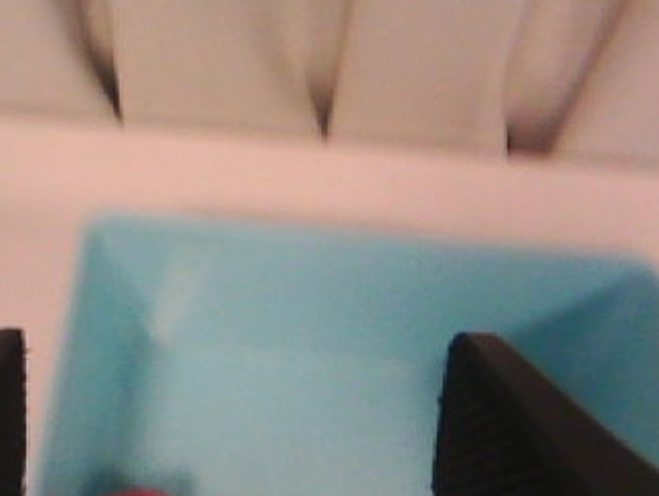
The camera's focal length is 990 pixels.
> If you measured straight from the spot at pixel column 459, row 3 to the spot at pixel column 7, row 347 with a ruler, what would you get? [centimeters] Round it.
~36 cm
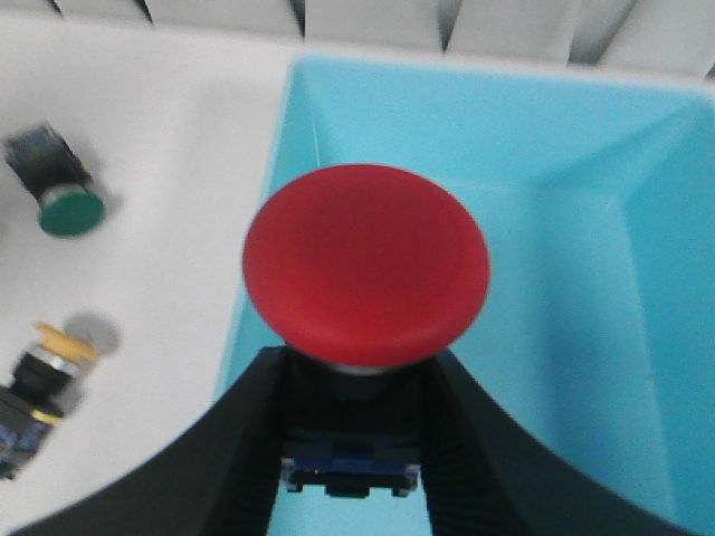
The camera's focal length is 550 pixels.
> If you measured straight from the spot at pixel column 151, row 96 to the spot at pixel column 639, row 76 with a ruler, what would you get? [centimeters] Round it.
~39 cm
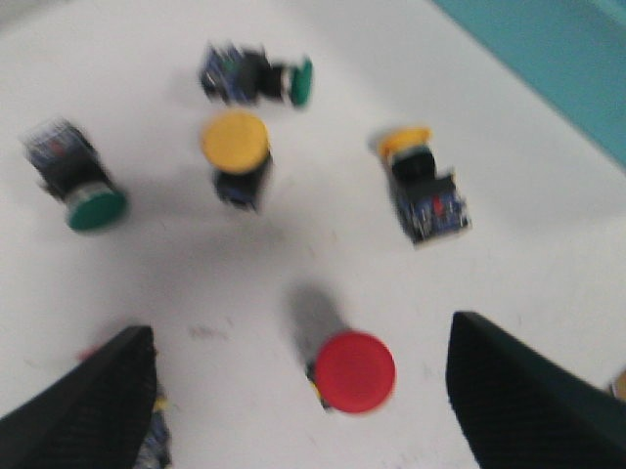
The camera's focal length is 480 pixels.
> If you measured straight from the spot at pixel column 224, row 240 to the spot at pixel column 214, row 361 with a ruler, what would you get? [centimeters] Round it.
~8 cm
